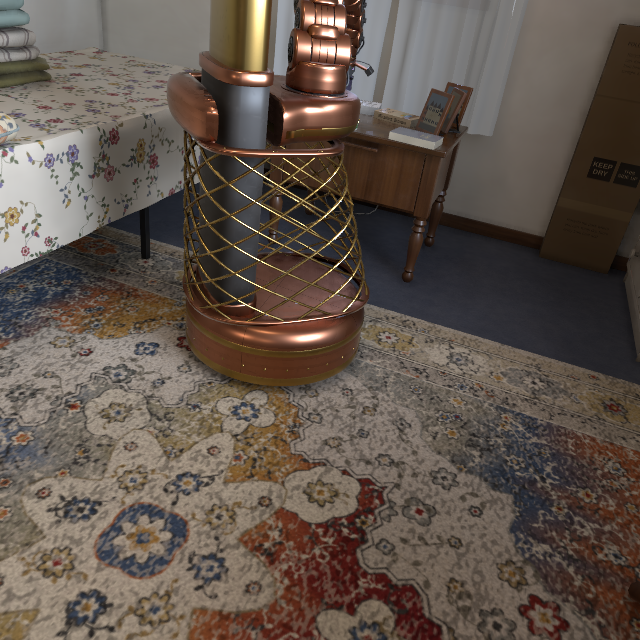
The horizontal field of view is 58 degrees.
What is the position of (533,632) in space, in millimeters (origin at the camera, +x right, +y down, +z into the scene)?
(422, 618, 1143)

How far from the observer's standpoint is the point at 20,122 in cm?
173.4

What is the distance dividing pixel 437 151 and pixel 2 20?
1.564 meters

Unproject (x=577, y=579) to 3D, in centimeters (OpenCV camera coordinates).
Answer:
(56.1, 56.6, 126.1)

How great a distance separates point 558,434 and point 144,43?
9.522 feet

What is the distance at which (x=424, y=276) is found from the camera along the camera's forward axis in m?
2.472

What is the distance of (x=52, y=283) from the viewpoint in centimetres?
203.5

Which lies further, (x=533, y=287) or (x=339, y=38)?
(x=533, y=287)

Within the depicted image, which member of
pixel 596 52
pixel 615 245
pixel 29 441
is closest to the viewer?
pixel 29 441

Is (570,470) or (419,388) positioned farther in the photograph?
(419,388)

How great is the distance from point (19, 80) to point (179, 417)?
4.705 feet

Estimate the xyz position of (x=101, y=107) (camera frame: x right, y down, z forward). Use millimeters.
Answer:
(-756, -735, 2001)

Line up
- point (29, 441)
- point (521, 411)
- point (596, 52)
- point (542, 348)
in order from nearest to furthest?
1. point (29, 441)
2. point (521, 411)
3. point (542, 348)
4. point (596, 52)

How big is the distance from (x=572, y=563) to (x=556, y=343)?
0.999m

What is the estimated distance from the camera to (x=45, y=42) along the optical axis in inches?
114.33

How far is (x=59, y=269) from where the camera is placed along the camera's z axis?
212.5 cm

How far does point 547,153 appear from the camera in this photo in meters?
2.689

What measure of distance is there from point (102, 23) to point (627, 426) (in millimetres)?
3257

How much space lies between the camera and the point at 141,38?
3171 mm

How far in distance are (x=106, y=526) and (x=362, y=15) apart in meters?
1.743

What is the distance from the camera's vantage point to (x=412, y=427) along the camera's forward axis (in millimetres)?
1620

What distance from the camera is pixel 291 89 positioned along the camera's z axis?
1484mm

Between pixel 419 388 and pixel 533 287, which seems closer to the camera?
pixel 419 388
